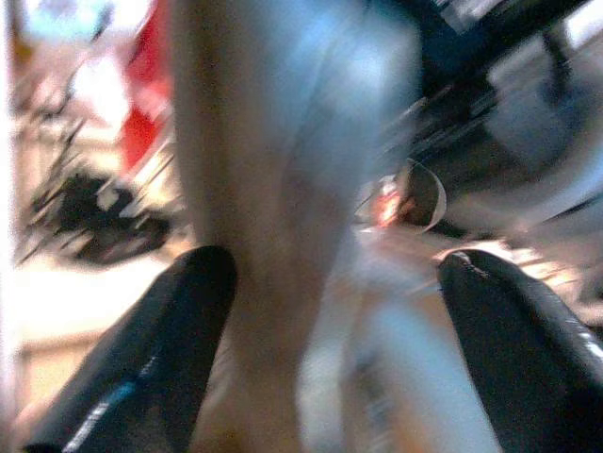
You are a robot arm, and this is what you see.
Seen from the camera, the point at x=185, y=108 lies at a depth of 0.084 m.
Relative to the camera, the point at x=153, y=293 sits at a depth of 0.077 m.
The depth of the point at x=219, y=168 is 0.087 m.
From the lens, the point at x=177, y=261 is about 0.086 m away.
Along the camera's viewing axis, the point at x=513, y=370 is 0.068 m out.
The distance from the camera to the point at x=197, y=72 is 0.080 m.
